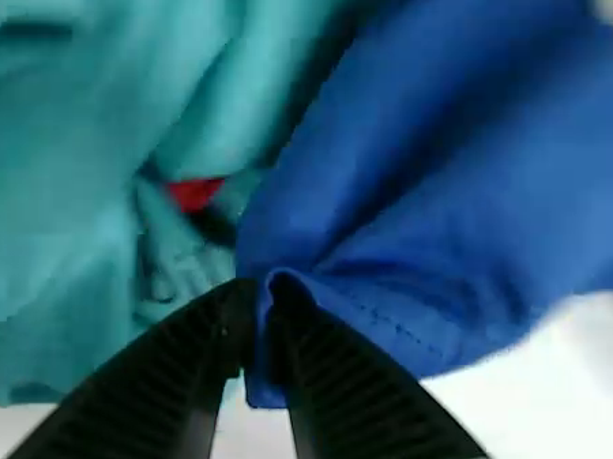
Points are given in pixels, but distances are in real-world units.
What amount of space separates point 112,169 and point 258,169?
1.62 inches

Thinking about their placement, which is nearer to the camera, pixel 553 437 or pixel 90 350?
pixel 90 350

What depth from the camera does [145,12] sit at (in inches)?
4.72

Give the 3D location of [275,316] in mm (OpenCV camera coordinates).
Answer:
(-6, 17, 124)

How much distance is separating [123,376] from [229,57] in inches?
2.87

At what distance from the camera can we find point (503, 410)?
221 millimetres

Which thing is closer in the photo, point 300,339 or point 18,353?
point 300,339

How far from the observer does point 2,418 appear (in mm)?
215

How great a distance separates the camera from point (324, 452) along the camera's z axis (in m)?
0.087

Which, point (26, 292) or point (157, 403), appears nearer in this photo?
point (157, 403)

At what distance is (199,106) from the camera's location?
0.452 ft

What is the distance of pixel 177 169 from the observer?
14.3 cm

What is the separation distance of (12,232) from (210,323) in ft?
0.163

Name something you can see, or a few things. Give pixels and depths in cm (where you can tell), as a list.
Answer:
- blue shirt [496,158]
- teal shirt [17,64]: 11.6 cm

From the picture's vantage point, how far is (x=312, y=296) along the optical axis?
0.129 meters

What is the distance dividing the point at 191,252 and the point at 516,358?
0.402 ft

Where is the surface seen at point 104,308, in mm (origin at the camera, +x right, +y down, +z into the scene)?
(-50, 20, 153)

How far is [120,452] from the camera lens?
0.085 meters
